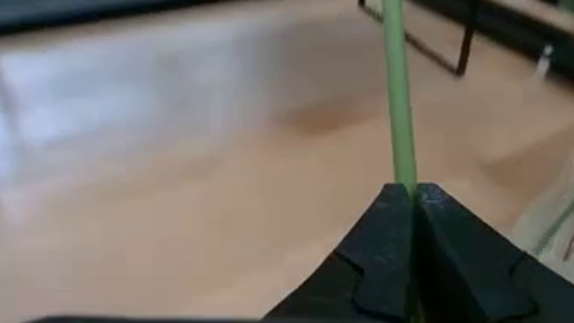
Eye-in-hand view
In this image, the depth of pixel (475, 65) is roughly 532 millimeters.
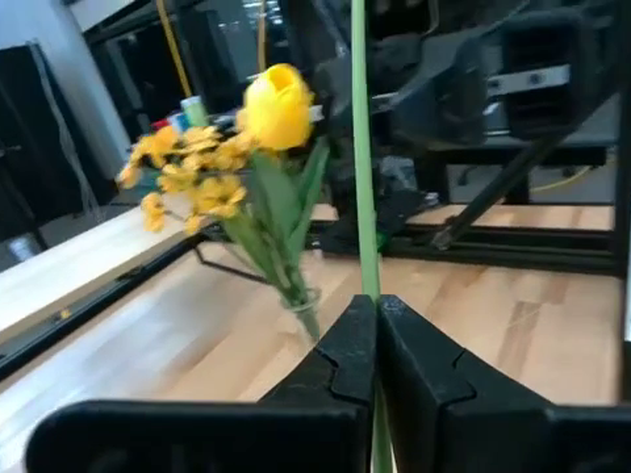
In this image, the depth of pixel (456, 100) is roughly 212 millimeters.
